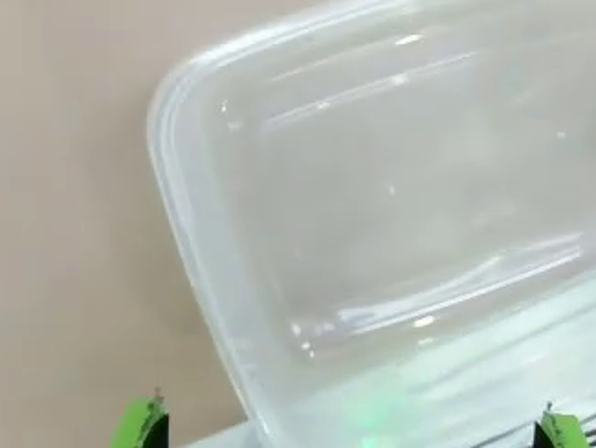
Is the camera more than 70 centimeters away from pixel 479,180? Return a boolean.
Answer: False
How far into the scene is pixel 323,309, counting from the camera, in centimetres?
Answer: About 38.4 centimeters.
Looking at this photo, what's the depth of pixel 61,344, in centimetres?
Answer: About 35.7 centimeters.
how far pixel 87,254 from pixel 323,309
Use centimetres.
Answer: About 13.9 centimeters.
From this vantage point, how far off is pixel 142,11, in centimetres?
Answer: About 34.6 centimeters.
